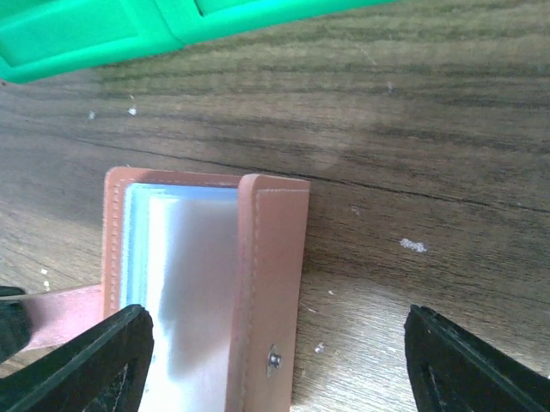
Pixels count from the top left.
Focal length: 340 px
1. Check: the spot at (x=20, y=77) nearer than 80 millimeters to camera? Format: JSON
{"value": false}
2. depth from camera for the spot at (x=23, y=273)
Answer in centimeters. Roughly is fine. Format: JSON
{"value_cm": 23}
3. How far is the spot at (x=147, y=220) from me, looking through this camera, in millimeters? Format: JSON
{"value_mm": 121}
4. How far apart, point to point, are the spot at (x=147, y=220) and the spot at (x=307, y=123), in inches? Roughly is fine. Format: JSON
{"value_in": 3}
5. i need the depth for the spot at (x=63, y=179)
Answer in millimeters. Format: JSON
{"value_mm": 211}
